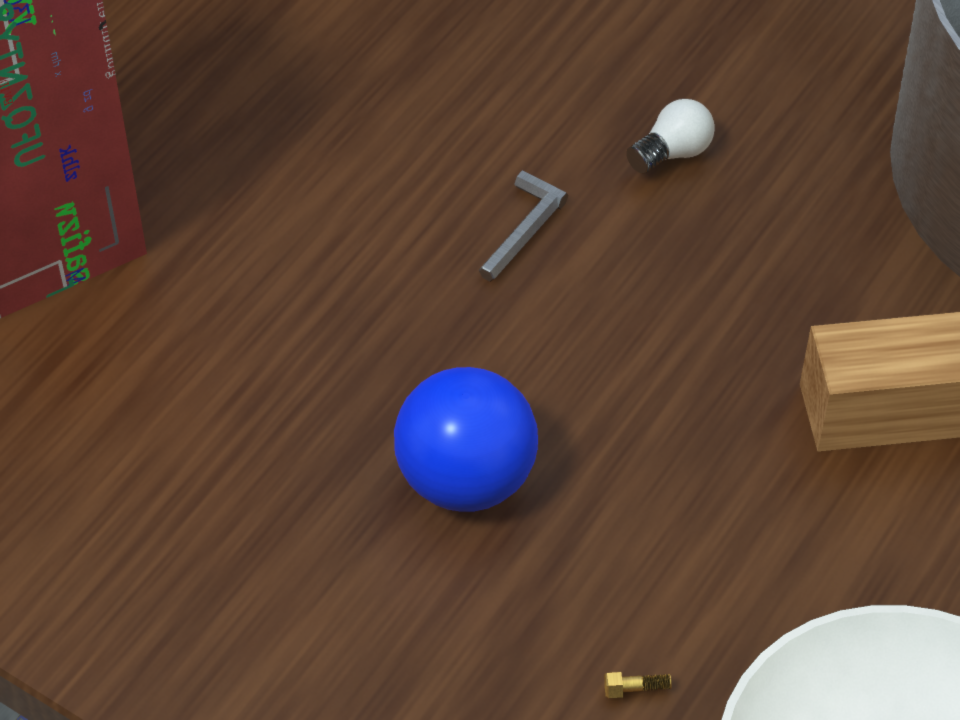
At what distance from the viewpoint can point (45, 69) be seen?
0.86 metres

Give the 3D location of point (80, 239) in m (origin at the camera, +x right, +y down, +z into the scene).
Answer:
(-0.169, -0.051, 0.942)

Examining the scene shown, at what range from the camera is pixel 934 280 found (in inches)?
38.01

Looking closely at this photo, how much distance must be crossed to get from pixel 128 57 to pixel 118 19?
1.04 inches

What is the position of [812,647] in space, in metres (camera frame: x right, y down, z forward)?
(0.123, 0.107, 0.828)

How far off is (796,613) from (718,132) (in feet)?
0.84

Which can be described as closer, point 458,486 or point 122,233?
point 458,486

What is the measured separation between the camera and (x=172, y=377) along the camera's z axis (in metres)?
0.93

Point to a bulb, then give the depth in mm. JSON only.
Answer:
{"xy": [673, 135], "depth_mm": 989}

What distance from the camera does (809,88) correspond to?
1036 mm

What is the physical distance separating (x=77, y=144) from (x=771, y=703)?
353 millimetres

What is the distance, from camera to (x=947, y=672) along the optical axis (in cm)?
83.2

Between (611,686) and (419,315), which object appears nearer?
(611,686)

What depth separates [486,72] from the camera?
1041mm

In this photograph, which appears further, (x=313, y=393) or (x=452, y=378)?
(x=313, y=393)

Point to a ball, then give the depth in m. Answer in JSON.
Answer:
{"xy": [465, 439], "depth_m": 0.849}

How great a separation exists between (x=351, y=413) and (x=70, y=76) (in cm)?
17.7

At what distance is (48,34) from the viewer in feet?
2.79

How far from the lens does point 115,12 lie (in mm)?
1065
